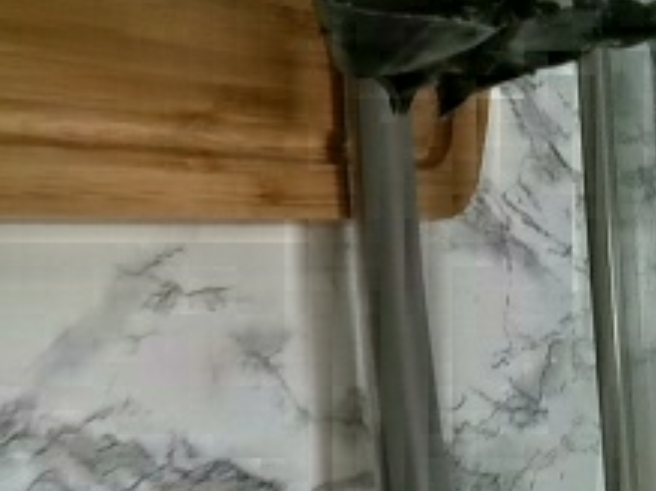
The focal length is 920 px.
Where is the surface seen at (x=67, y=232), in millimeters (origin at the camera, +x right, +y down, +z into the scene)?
(-61, -3, 214)

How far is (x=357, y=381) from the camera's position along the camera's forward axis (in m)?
0.270

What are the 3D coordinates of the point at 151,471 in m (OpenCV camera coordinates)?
(-0.043, 0.056, 0.224)

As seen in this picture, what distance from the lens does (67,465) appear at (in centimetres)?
21.0

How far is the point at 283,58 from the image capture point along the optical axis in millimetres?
235

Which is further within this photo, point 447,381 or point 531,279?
point 531,279

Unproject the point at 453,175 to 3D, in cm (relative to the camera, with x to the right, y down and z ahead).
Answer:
(3.6, -2.0, 27.2)

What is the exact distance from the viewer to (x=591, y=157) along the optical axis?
222 millimetres

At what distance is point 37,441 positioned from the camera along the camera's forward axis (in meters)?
0.206

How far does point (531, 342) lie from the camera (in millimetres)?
324

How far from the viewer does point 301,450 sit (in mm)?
255

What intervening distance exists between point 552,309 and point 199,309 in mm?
148

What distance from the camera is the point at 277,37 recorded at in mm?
234

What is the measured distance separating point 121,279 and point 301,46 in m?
0.076

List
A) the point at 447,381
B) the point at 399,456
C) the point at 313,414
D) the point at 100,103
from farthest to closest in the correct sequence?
the point at 447,381 → the point at 313,414 → the point at 399,456 → the point at 100,103

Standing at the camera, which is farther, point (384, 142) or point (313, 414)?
point (313, 414)

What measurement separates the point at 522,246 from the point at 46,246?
17.4 centimetres

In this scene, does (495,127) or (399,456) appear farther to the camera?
(495,127)

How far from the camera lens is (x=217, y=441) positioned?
0.778 feet

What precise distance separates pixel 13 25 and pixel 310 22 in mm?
81

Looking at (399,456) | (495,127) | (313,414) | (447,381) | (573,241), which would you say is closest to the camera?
(399,456)

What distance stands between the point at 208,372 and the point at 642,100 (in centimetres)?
22.2
